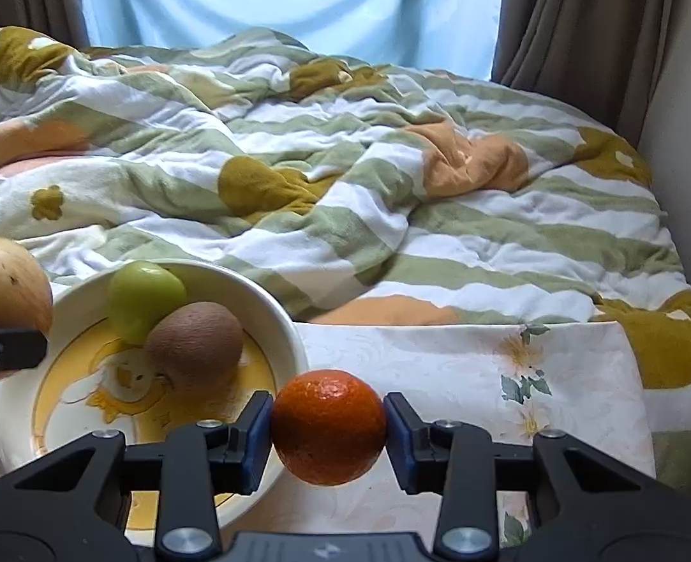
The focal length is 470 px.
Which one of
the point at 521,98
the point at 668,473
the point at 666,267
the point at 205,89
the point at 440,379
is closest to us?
the point at 440,379

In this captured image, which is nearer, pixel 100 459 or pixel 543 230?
pixel 100 459

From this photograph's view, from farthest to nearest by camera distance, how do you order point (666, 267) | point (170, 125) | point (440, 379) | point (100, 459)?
point (170, 125) > point (666, 267) > point (440, 379) > point (100, 459)

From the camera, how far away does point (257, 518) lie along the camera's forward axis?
230mm

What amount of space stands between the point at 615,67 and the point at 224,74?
1009mm

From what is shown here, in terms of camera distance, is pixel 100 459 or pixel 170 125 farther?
pixel 170 125

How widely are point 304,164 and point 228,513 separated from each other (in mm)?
681

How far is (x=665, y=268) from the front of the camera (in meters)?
0.628

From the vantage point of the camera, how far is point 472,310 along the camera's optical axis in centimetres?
53.0

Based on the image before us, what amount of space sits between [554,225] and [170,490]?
741 millimetres

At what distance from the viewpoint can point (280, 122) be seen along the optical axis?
898mm

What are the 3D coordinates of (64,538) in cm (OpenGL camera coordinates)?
(-3.8, -3.5, -5.0)

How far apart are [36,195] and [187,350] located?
0.603m

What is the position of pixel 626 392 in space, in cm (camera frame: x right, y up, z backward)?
(19.3, -7.5, -27.9)

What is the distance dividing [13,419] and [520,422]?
0.315 m

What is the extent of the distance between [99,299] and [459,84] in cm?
100.0

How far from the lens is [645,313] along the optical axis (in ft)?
1.614

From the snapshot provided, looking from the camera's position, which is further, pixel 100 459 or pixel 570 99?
pixel 570 99

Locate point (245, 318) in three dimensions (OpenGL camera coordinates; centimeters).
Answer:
(-6.4, -2.4, -30.1)

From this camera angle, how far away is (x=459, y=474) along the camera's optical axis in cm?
7.7

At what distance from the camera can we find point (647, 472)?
0.774 feet

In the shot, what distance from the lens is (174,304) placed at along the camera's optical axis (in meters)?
0.278

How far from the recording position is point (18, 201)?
641mm
